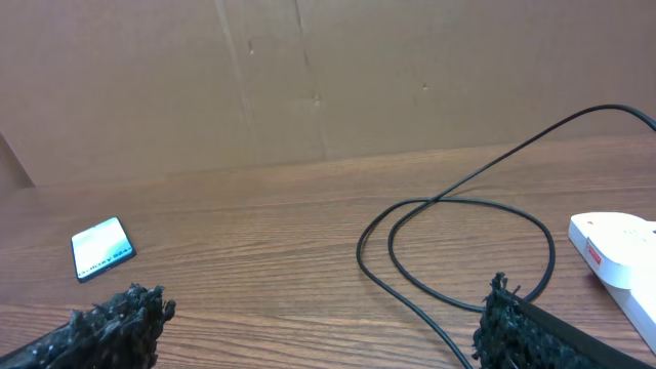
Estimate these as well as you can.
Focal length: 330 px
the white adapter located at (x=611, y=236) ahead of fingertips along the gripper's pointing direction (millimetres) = 157
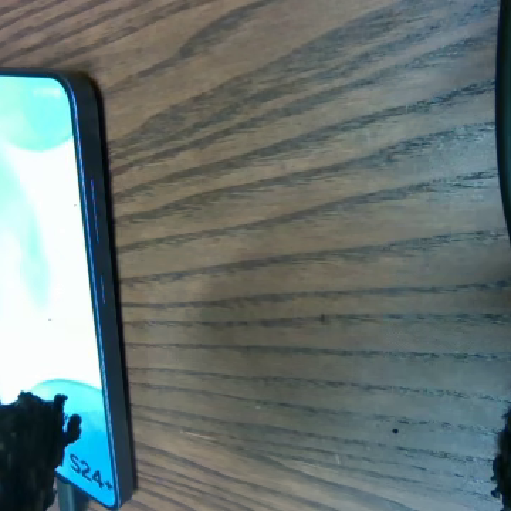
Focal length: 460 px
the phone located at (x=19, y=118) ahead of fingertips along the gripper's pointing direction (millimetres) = 69
